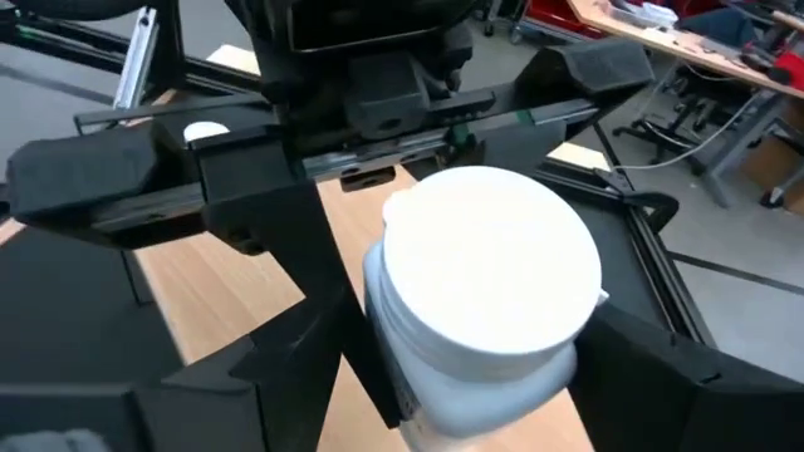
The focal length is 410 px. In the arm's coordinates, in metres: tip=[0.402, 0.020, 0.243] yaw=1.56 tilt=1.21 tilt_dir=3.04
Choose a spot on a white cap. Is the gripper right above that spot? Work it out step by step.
White cap: at (490, 269)
Going straight down, the gripper lands at: (442, 297)
Gap right in the picture ≈ -0.004 m
Gap up in the picture ≈ -0.021 m (measured parallel to the ground, though from here the point appears above the landing spot)
Picture right, in the arm's axes = (cos(yaw), sin(yaw)) = (cos(1.56), sin(1.56)) = (0.011, 1.000)
Picture up, in the arm's axes = (-sin(yaw), cos(yaw)) = (-1.000, 0.011)
Move = gap right * picture right + gap up * picture up = -0.004 * (0.011, 1.000) + (-0.021) * (-1.000, 0.011) = (0.021, -0.004) m
Goal = tip + move = (0.402, 0.020) + (0.021, -0.004) = (0.423, 0.016) m
Distance to move = sqrt(0.021^2 + (-0.004)^2) = 0.021 m
Lined up (within 0.02 m)? 0.021 >= 0.02, so no
